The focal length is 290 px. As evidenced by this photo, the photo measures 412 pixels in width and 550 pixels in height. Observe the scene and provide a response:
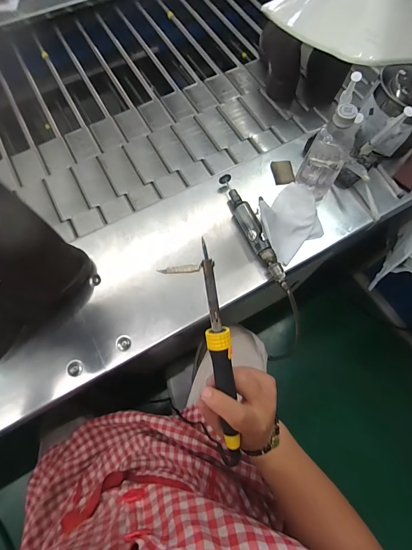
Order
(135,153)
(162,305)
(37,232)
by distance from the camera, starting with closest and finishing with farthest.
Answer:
(37,232), (162,305), (135,153)

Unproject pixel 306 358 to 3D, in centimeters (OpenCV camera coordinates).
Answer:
(57.5, 47.3, 167.2)

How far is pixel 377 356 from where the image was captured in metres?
1.34

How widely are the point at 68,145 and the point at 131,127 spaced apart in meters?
0.15

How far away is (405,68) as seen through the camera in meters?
0.56

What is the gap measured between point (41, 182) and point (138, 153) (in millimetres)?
228

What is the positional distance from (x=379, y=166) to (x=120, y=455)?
0.77m

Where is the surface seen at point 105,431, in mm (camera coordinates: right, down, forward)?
(-197, 308, 577)

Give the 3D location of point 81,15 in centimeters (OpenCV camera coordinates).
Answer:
(-38.2, -79.3, 89.8)

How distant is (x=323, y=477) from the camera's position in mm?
361

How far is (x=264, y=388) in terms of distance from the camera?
1.024 feet

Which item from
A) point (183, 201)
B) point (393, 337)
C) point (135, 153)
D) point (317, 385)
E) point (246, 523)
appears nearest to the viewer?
point (246, 523)

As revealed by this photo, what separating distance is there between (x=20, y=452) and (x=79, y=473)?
80.1 cm

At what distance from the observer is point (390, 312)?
1290mm

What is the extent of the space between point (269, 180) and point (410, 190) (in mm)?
296

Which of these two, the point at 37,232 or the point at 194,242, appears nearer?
the point at 37,232

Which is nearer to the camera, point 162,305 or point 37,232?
point 37,232

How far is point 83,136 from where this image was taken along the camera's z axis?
0.70 metres

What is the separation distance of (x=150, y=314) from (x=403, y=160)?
25.05 inches

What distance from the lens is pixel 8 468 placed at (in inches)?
43.40

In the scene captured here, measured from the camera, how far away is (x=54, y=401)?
18.26 inches

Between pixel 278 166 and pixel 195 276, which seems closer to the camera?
pixel 195 276

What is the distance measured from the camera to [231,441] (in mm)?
300
